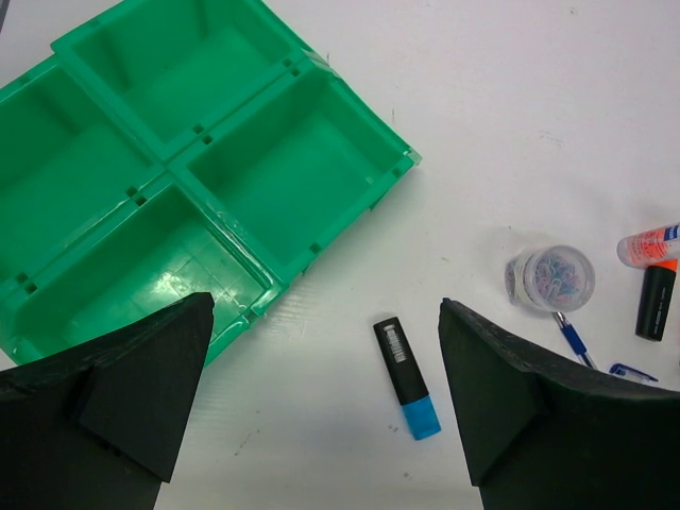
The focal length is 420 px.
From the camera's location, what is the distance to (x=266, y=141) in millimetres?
361

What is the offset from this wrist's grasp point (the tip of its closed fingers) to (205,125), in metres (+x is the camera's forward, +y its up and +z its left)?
(0.147, 0.111, 0.090)

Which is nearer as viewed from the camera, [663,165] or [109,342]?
[109,342]

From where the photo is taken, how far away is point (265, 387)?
1.154 feet

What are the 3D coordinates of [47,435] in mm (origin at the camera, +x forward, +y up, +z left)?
(67, -29, 48)

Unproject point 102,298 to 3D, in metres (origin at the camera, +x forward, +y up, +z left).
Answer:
(0.341, -0.032, 0.196)

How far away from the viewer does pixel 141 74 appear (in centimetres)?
36.0

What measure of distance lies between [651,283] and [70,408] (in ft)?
1.622

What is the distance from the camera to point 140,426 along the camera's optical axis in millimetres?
97

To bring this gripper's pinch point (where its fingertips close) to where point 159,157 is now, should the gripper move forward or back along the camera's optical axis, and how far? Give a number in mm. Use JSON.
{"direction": "forward", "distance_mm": 137}

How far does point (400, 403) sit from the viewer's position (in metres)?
0.357

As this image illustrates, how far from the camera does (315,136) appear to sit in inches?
15.63

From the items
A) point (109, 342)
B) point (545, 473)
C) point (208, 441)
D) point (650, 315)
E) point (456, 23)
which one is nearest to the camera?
point (545, 473)

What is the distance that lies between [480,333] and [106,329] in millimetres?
328

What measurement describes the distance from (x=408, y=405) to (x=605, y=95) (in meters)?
0.401

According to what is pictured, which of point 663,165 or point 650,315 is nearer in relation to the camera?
point 650,315

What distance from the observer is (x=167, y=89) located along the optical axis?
377 millimetres

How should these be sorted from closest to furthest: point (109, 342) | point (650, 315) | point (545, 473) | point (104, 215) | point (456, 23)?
point (545, 473), point (109, 342), point (104, 215), point (650, 315), point (456, 23)

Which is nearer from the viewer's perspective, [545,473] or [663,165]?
[545,473]

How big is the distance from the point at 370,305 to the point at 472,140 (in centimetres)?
20.0

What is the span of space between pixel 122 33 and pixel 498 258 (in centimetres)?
37.5

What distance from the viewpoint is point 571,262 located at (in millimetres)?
359

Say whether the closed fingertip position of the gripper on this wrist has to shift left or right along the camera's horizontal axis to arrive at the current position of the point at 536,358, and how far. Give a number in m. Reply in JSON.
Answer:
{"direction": "right", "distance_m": 0.048}

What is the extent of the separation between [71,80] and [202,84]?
4.31 inches

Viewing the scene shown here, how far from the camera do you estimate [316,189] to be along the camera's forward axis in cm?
38.8

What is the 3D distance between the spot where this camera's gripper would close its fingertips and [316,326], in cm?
22.2

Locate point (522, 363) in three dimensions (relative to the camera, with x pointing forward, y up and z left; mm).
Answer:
(85, -22, -37)
